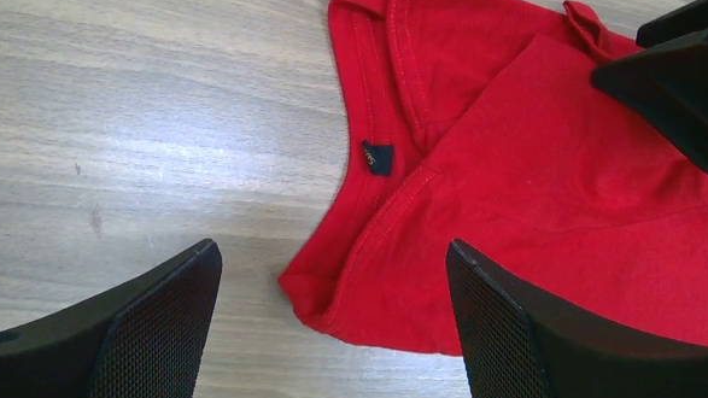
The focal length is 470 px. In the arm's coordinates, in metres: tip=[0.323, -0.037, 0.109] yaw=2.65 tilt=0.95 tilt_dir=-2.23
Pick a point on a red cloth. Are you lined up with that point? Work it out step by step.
Red cloth: pixel (522, 163)
Where the gripper would land if lowered straight down: (295, 237)
Gap right in the picture ≈ 0.124 m
Gap up in the picture ≈ 0.039 m
Picture right, in the arm's axes = (cos(yaw), sin(yaw)) = (cos(2.65), sin(2.65)) = (-0.882, 0.472)
Picture up, in the arm's axes = (-sin(yaw), cos(yaw)) = (-0.472, -0.882)
Move = gap right * picture right + gap up * picture up = 0.124 * (-0.882, 0.472) + 0.039 * (-0.472, -0.882) = (-0.128, 0.024) m
New position = tip + move = (0.323, -0.037) + (-0.128, 0.024) = (0.195, -0.013) m
Distance to move = sqrt((-0.128)^2 + 0.024^2) = 0.130 m
Lined up (within 0.02 m)? 0.130 >= 0.02, so no
